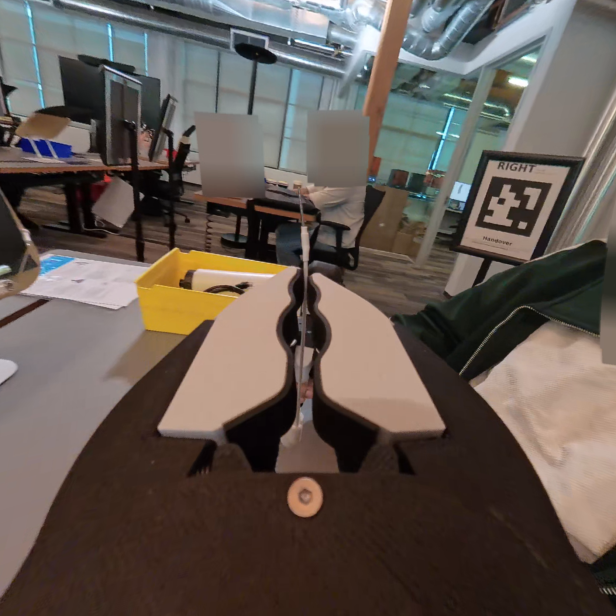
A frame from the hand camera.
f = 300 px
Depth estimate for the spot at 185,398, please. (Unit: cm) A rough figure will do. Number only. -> 7
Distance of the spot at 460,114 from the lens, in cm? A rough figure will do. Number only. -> 462
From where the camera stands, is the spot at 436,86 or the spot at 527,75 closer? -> spot at 527,75
